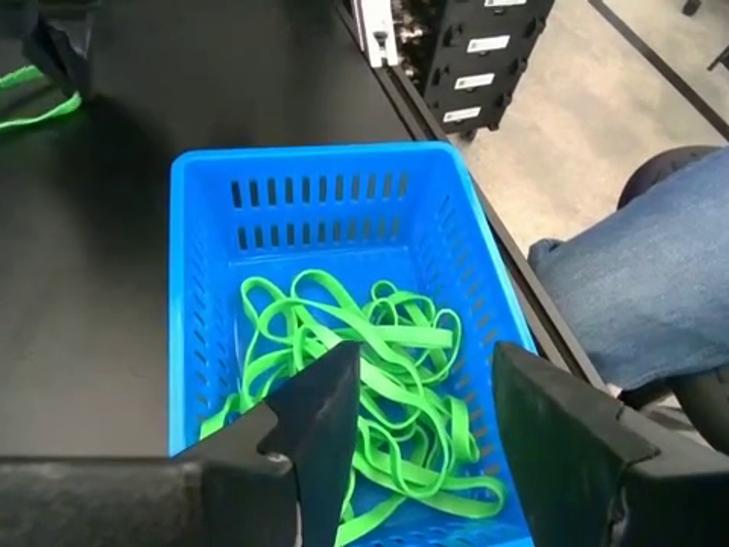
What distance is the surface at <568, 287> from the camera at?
Depth: 480 mm.
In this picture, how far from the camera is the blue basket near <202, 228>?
The camera is 190 mm from the blue basket near <202, 228>.
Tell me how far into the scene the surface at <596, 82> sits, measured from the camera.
Looks like 1694 mm.
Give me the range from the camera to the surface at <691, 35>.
Roughly 1963 mm from the viewpoint.
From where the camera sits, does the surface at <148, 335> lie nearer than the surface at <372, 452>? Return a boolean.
False
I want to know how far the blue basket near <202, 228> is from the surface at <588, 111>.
Close to 1713 mm.
